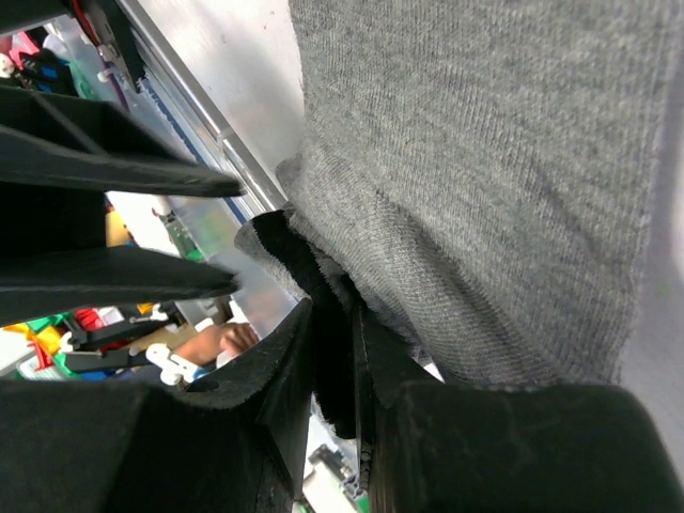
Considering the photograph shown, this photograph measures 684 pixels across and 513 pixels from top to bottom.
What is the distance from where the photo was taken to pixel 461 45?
0.212 ft

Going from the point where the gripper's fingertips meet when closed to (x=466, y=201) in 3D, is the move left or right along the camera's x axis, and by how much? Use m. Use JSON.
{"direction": "right", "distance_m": 0.027}

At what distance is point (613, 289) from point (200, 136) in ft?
0.807

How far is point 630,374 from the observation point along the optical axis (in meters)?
0.080

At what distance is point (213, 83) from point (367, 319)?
13.7cm

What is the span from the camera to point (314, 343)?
127 millimetres

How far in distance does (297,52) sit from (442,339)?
8.5 centimetres

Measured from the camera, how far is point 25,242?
144mm

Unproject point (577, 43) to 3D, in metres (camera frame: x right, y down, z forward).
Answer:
(0.028, -0.026, 0.052)

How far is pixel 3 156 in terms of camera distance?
103mm

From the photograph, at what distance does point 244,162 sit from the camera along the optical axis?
0.213m

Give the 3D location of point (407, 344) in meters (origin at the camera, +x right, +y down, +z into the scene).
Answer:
(0.015, 0.024, 0.113)

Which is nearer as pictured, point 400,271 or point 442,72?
point 442,72

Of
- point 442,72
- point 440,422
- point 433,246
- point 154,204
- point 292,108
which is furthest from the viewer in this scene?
point 154,204

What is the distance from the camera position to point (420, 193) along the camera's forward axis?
0.086 metres

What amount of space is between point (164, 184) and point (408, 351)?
0.257 ft

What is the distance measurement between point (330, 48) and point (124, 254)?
0.090 metres

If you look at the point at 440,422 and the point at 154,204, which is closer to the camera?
the point at 440,422

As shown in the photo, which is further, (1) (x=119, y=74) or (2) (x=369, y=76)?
(1) (x=119, y=74)

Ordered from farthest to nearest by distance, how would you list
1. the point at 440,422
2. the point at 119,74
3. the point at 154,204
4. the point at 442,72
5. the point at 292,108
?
the point at 154,204
the point at 119,74
the point at 292,108
the point at 442,72
the point at 440,422

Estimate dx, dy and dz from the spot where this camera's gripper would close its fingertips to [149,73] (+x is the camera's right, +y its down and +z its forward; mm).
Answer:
(-130, -140, 130)

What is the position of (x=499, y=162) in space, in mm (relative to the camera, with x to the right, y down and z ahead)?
(24, -15, 68)

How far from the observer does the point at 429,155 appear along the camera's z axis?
8.0 cm

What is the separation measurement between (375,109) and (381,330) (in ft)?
0.179

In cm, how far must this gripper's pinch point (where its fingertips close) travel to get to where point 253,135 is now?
8.5

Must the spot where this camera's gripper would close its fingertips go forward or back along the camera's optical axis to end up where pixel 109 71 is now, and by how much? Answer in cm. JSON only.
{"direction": "forward", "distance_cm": 22.9}

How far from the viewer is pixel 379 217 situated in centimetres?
9.7
